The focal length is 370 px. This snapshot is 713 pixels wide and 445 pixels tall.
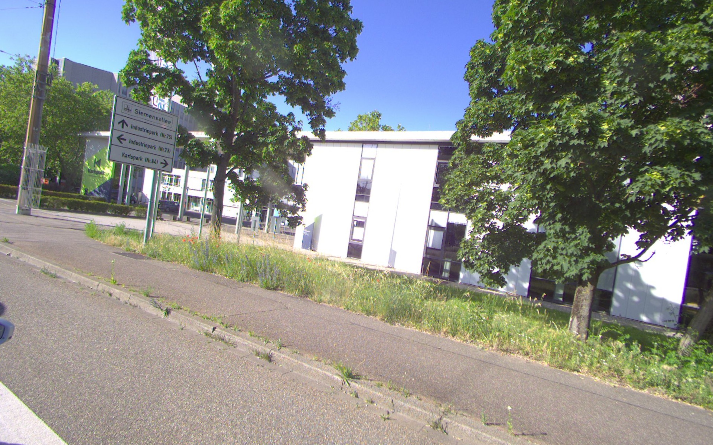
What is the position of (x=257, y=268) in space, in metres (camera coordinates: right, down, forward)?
(-2.19, 0.76, 8.00)

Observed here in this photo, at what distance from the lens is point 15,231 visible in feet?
40.0

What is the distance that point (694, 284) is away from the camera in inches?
823

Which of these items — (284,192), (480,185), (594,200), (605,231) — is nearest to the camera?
(594,200)

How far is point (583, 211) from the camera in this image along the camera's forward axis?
598 cm

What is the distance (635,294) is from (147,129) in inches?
812

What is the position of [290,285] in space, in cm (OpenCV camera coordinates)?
(-143, 108, 773)

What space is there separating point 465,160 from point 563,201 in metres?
5.04

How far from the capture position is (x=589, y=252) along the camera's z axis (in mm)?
7568

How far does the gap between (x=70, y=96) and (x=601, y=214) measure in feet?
187

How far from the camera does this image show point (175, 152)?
456 inches

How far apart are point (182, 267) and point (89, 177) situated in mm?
47212

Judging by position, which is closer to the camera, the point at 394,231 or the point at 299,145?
the point at 299,145

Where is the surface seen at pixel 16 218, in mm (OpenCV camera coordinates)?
(-15277, -586, 16414)

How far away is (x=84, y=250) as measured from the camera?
9.73 metres

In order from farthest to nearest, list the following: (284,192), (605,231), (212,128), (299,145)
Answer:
(284,192) → (212,128) → (299,145) → (605,231)

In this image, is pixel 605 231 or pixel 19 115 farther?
pixel 19 115

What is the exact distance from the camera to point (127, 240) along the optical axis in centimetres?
1306

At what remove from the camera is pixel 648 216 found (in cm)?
565

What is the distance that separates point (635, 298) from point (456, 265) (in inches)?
360

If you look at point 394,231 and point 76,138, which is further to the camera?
point 76,138

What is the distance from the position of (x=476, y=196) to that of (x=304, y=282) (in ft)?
15.3

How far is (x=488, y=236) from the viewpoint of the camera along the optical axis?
34.3 ft
